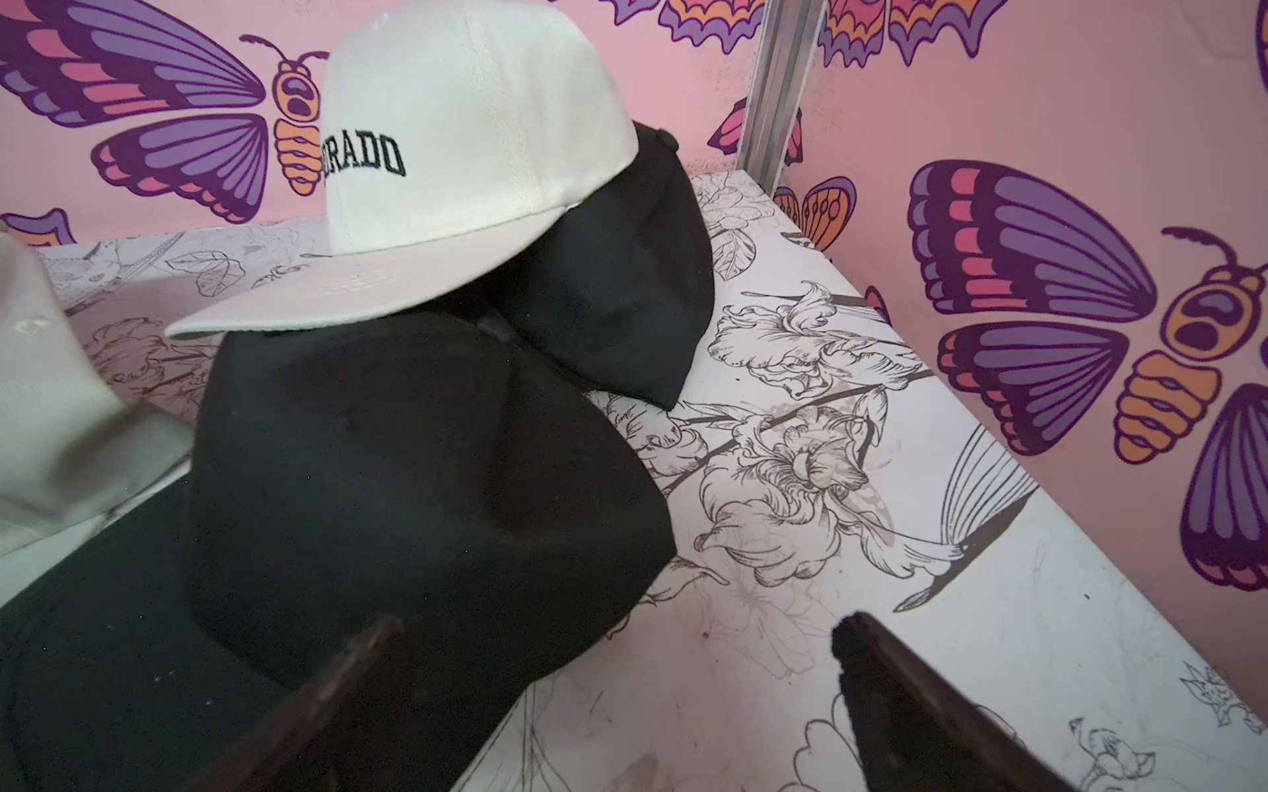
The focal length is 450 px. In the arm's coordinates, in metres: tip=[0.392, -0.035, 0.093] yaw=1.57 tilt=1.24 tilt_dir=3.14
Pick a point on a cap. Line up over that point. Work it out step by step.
Cap: pixel (477, 127)
Where the gripper would land: (623, 725)
Offset right in the picture ≈ -0.065 m
Offset up in the picture ≈ 0.177 m
Picture right, in the arm's axes = (cos(yaw), sin(yaw)) = (cos(1.57), sin(1.57)) = (0.001, 1.000)
Picture up, in the arm's axes = (-sin(yaw), cos(yaw)) = (-1.000, 0.001)
Move = offset right × picture right + offset up × picture up = -0.065 × (0.001, 1.000) + 0.177 × (-1.000, 0.001) = (-0.177, -0.065) m
Goal = tip + move = (0.392, -0.035) + (-0.177, -0.065) = (0.215, -0.100) m
Distance to move = √((-0.177)² + (-0.065)²) = 0.189 m
Lined up to begin with (within 0.02 m)? 0.189 ≥ 0.02, so no
